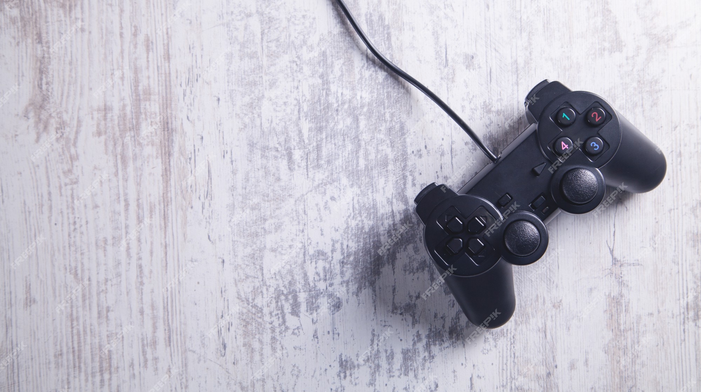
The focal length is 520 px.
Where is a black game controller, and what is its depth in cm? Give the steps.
Location: (532, 195)
Edges: (446, 277), (618, 113)
Size in the image = √((618 - 446)² + (277 - 113)²) = 238 px
Actual size ≈ 14.9 cm
Depth = focal length × actual size / size in the image = 520 × 14.9 / 238 = 32.6 cm
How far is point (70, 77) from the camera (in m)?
0.374
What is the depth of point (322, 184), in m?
0.373
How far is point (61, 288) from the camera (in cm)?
37.0
